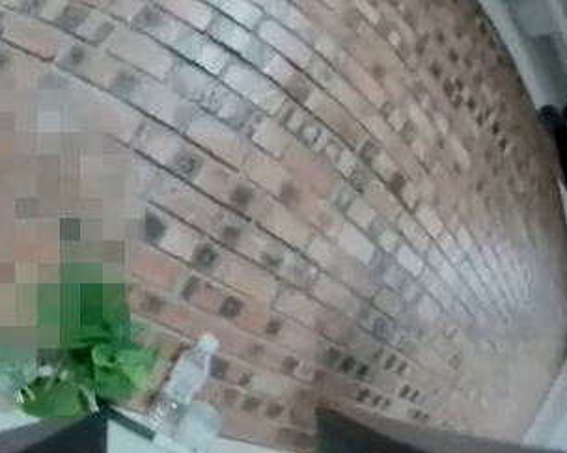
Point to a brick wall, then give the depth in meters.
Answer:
(247, 84), 0.472 meters

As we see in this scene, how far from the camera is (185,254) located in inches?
17.40

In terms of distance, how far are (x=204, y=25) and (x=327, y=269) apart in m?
0.499

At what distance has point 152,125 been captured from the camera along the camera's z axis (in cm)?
40.2

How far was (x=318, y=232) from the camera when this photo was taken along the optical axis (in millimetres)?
563

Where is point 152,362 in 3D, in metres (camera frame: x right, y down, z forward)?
(-0.182, 0.195, 0.339)

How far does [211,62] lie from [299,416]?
2.514 feet

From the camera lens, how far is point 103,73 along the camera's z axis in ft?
1.177

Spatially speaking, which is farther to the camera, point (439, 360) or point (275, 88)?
point (439, 360)

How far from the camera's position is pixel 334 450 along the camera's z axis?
0.072 m

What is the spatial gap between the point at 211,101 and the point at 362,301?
0.510 meters

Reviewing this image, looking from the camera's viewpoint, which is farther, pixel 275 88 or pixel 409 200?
pixel 409 200

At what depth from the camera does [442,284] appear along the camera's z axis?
787 mm

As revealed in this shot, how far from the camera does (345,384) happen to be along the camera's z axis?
65.9 centimetres

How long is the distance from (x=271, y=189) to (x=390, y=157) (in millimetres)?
298

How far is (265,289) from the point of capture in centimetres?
52.0

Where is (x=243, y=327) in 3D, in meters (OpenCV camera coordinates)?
(-0.070, 0.188, 0.505)

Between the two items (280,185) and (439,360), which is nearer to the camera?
(280,185)
